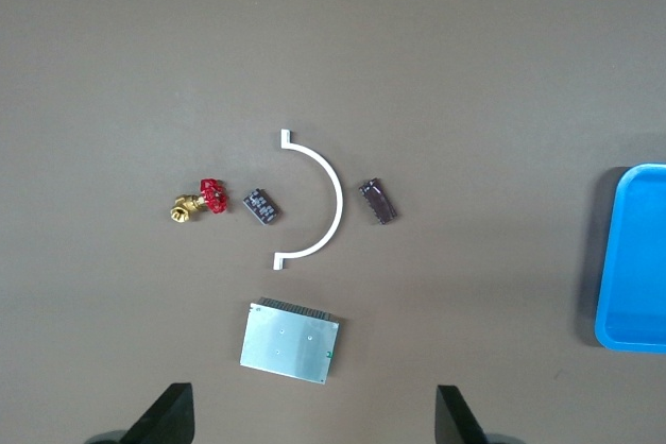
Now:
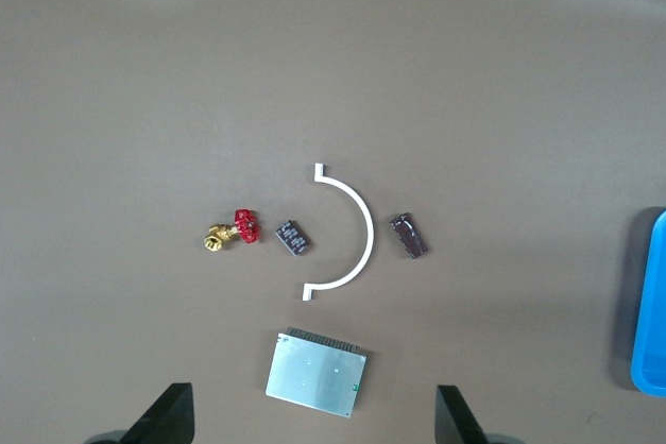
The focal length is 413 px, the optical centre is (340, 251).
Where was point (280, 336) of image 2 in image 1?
[253, 306]
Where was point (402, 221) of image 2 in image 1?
[370, 187]
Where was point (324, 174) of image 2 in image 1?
[291, 141]
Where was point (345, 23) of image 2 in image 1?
out of view
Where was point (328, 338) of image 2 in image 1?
[301, 306]
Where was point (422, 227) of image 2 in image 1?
[391, 193]
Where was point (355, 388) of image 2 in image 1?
[329, 355]
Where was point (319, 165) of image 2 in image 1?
[285, 131]
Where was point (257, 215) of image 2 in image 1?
[224, 184]
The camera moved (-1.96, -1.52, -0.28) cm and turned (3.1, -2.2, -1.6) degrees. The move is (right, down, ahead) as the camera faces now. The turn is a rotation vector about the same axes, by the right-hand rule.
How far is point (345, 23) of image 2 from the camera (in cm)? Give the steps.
Same point in image 1: out of view, so can't triangulate
Estimated depth ≈ 57.1 cm
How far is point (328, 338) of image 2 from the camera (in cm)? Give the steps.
Same point in image 1: (301, 306)
Lens distortion: small
Corrected for the turn = (301, 306) rotated by (-3.1, 2.2, 1.6) degrees = (315, 328)
Disparity in x = 315 - 328 = -13 px
Pixels from centre = 315 - 340 = -25 px
Depth = (focal length × move right - pixels from centre × move ahead) / disparity = (413 × (-1.96) - (-25) × (-0.28)) / (-13) = (-809.48 - 7) / (-13) = -816.48 / (-13) = 62.8 cm
